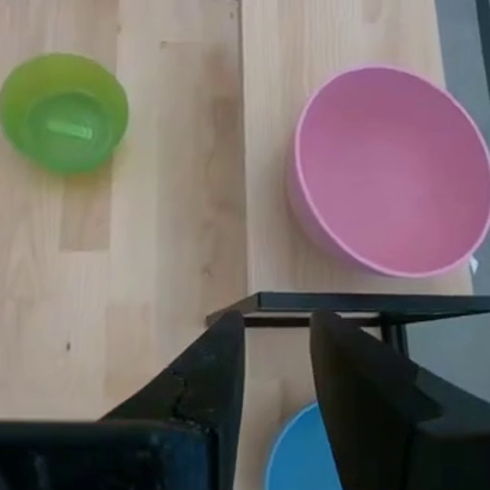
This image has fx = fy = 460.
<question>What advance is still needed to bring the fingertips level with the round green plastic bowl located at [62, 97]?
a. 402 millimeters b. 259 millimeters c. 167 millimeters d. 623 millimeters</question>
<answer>a. 402 millimeters</answer>
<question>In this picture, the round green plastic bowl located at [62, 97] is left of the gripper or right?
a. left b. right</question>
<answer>a. left</answer>
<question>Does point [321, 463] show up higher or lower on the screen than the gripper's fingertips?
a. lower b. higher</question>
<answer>a. lower</answer>
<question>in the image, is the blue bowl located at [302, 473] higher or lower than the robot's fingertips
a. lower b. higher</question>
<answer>a. lower</answer>
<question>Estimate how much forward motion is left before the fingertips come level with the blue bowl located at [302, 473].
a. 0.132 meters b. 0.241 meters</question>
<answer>b. 0.241 meters</answer>
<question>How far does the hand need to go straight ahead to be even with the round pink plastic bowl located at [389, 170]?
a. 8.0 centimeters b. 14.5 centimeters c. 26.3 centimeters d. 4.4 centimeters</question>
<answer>c. 26.3 centimeters</answer>
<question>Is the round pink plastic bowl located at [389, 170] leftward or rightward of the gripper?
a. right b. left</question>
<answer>a. right</answer>
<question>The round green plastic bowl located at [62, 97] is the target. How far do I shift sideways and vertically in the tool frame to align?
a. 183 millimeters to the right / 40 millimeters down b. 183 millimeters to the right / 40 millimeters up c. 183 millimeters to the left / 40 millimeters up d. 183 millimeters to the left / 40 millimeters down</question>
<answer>c. 183 millimeters to the left / 40 millimeters up</answer>
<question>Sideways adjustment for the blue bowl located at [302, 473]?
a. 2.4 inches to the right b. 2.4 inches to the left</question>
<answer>a. 2.4 inches to the right</answer>
